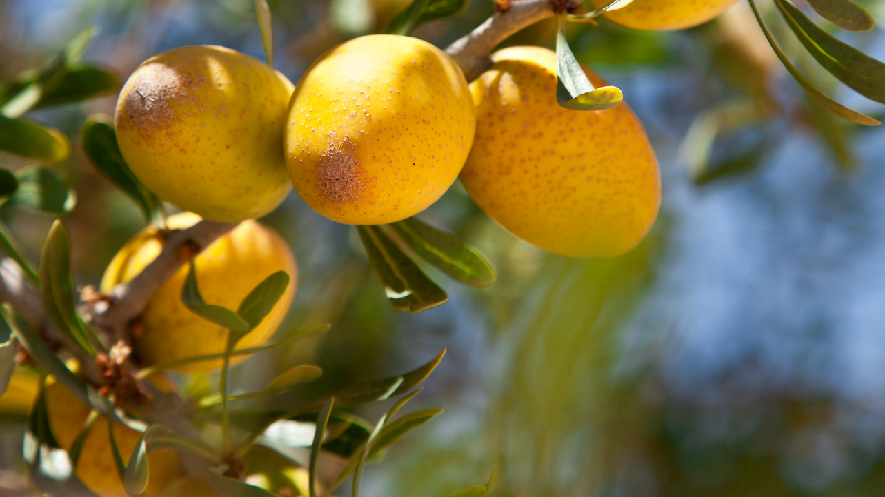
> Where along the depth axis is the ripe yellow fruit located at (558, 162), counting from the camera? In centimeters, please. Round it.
18 centimeters
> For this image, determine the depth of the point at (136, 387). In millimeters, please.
190 millimeters
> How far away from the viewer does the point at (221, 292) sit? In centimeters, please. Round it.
20 centimeters
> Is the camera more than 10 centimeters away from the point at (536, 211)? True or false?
true
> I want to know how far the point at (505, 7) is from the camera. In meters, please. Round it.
0.18 meters
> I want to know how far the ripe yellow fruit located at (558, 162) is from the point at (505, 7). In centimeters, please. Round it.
2 centimeters
